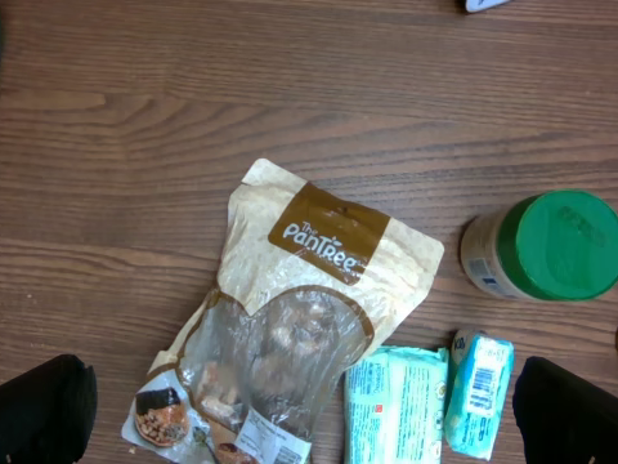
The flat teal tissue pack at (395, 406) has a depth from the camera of 288mm.
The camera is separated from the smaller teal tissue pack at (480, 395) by 270mm.
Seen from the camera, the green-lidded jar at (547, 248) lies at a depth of 248mm.
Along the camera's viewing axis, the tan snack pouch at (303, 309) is 284mm out.
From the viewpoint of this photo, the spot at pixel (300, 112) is 338mm away.
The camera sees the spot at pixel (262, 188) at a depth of 314mm.
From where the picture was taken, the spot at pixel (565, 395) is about 78mm away.
